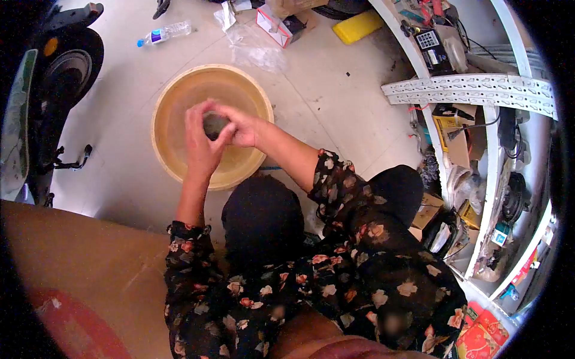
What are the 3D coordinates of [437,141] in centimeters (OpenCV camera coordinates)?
(68.0, -13.9, 58.0)

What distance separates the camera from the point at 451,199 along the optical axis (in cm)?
70.1

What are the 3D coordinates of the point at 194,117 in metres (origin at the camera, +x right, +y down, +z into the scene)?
(-0.157, -0.102, 0.295)

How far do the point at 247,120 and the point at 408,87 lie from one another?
653mm

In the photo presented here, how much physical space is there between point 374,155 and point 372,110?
8.29 inches

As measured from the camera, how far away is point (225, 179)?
545 mm

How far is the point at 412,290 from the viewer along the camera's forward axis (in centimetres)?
12.7

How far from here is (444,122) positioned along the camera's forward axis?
0.486 meters

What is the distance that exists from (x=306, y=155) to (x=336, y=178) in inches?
2.84

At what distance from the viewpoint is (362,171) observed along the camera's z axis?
788 millimetres

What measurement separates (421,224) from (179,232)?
1002mm

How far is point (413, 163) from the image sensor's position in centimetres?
84.2

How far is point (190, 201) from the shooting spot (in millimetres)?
310

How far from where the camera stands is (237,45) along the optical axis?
0.530 meters

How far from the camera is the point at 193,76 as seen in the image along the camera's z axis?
16.87 inches

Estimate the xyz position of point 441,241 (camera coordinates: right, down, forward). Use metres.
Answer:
(0.857, 0.363, 0.654)

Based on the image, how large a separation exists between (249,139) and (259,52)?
0.404 meters
